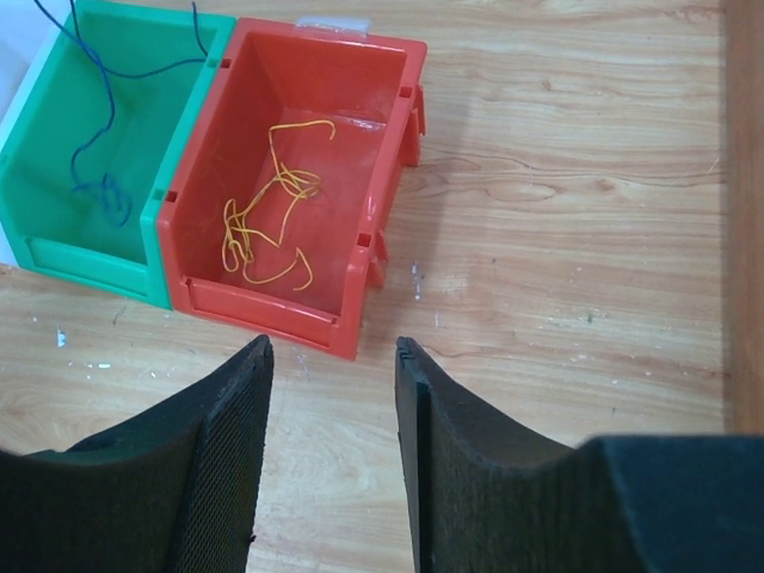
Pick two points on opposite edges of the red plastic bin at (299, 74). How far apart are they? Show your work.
Real size ~ 17.9 cm
Edges: (249, 327), (332, 33)
Size in the image = sqrt((332 - 249)**2 + (327 - 33)**2) = 305 px
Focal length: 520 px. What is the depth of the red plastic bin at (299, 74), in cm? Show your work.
Distance from the camera = focal length * real size / size in the image = 520 * 17.9 / 305 = 30.5 cm
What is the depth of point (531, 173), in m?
0.339
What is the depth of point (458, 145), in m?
0.353
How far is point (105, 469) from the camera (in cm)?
4.7
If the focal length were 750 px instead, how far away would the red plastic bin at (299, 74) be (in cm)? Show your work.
Distance from the camera = focal length * real size / size in the image = 750 * 17.9 / 305 = 44.0 cm
